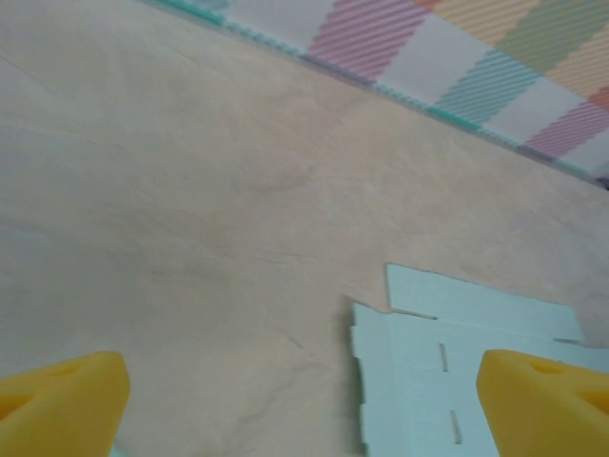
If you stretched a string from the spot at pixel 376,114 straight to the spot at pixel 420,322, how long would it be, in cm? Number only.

20.6

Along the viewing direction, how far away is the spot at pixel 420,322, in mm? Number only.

277

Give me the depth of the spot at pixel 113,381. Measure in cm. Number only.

8.8

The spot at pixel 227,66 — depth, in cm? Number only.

30.3

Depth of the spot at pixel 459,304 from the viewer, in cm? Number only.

30.5

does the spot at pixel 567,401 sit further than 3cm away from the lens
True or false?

true

